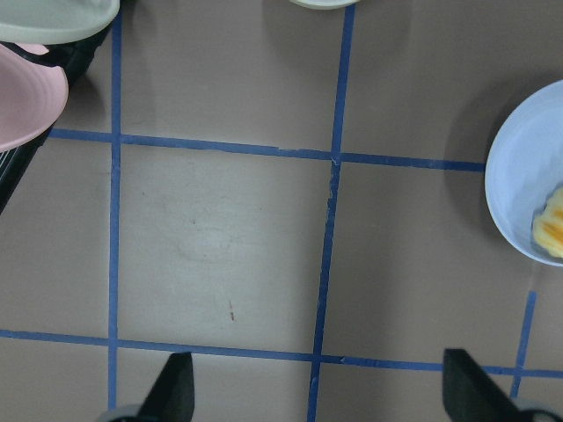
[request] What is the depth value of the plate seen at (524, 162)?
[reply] 44.5 cm.
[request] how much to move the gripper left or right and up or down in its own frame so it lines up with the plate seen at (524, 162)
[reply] Right by 24.8 cm; up by 8.0 cm.
